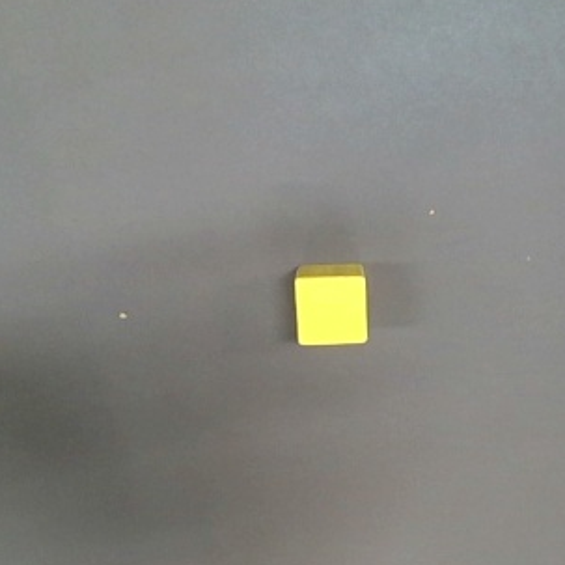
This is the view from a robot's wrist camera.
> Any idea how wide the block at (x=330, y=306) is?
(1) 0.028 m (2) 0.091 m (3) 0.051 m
3
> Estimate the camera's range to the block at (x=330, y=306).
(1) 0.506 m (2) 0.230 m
1
